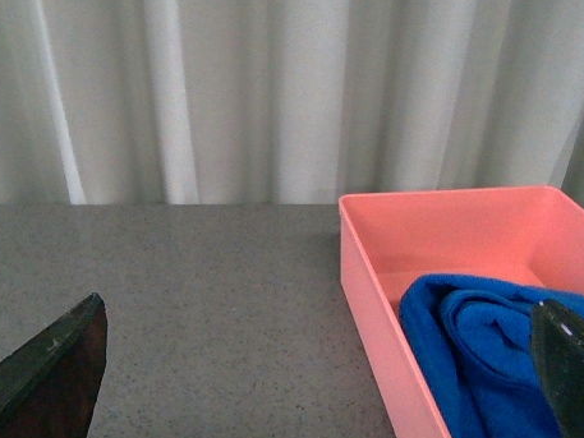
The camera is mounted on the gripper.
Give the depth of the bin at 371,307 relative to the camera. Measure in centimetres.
Relative to the camera, the bin at 371,307 sits at a depth of 43.8cm.
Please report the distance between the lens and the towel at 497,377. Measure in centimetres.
From the lens, the towel at 497,377 is about 39.9cm away.
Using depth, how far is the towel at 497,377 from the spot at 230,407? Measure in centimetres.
The distance separating the towel at 497,377 and the spot at 230,407 is roughly 21.4cm.
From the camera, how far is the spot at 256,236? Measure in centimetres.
Looking through the camera, the spot at 256,236 is about 65.1cm away.
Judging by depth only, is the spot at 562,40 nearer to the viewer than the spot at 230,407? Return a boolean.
False
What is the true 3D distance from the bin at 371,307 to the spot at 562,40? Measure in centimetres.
As the crow flies, the bin at 371,307 to the spot at 562,40 is 44.1cm.
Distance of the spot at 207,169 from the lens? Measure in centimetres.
The estimated depth of the spot at 207,169 from the camera is 69.0cm.
